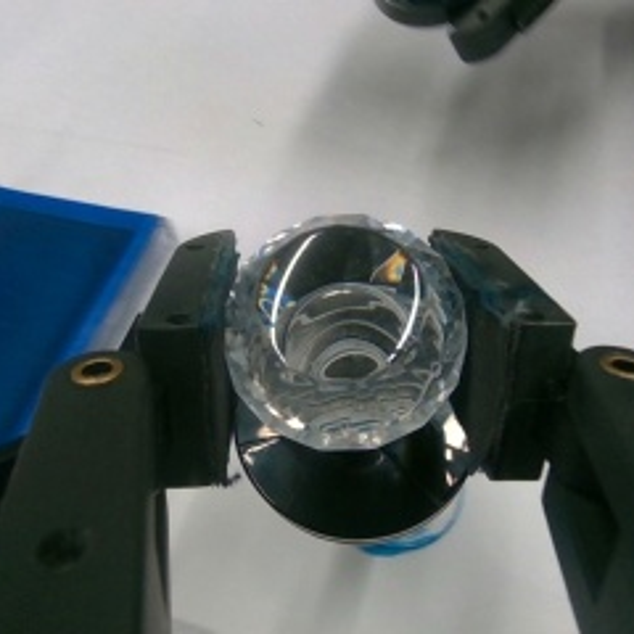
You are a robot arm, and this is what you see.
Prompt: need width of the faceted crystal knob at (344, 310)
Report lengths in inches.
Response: 1.4 inches

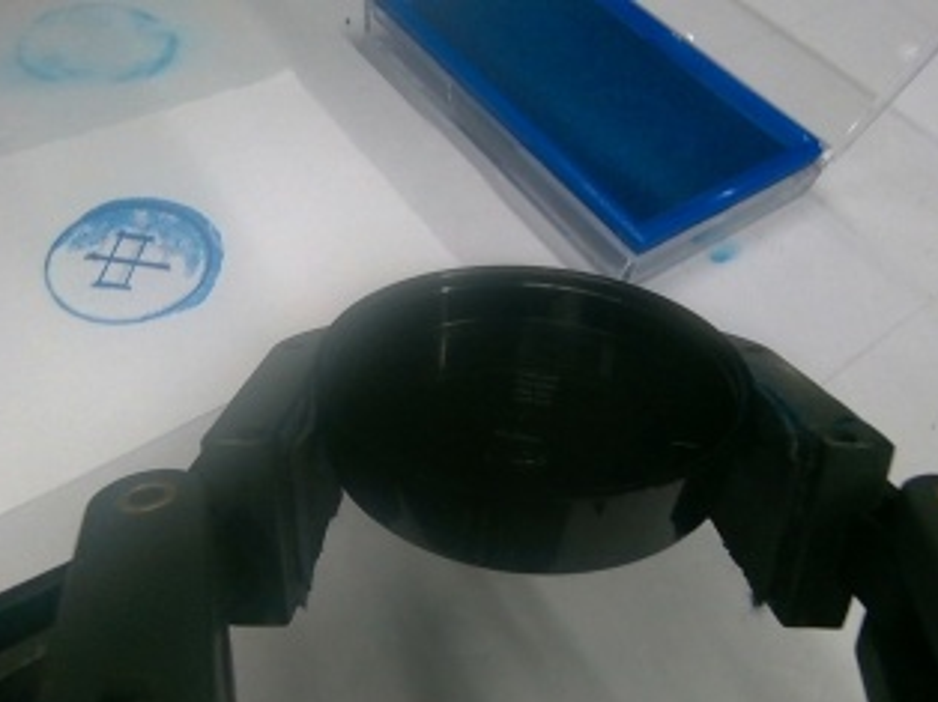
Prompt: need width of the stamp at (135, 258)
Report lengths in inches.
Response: 1.7 inches

